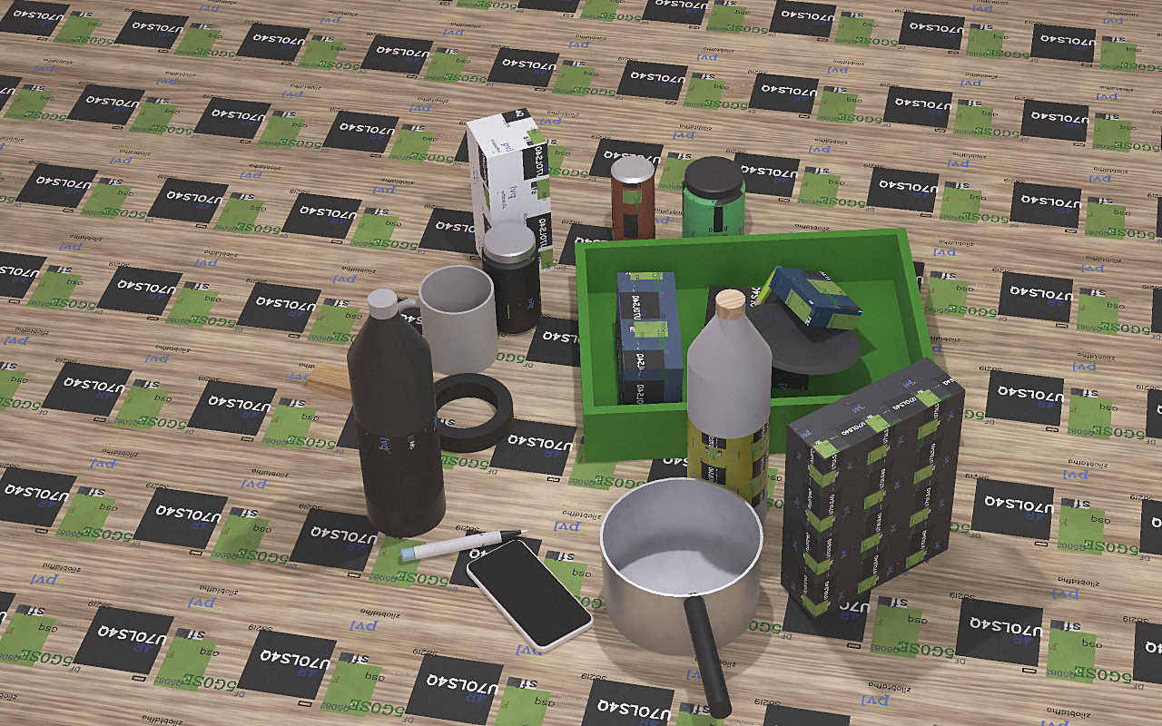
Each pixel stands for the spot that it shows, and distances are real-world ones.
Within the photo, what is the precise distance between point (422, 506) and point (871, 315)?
2.048 ft

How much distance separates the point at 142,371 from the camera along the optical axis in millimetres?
2773

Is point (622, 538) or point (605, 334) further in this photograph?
point (605, 334)

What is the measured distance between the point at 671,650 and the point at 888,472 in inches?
11.51

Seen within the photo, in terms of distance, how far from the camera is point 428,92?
317.2cm

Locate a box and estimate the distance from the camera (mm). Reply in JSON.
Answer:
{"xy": [648, 338], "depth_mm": 2635}

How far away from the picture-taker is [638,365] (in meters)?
2.60

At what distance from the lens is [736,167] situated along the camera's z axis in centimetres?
284.1

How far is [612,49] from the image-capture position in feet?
10.61

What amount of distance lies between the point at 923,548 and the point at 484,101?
0.99 meters

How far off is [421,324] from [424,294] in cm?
9.0

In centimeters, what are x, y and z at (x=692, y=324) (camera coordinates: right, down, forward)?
(13.4, -4.6, 280.1)

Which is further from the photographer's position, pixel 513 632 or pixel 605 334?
pixel 605 334

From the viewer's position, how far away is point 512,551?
2529mm

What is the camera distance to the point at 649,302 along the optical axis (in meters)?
2.68

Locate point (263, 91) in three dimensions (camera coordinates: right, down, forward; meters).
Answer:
(-0.434, -0.372, 3.186)

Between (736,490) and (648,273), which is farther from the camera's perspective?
(648,273)

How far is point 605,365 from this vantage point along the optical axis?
2752 mm

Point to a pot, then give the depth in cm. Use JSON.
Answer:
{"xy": [683, 559], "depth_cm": 251.8}
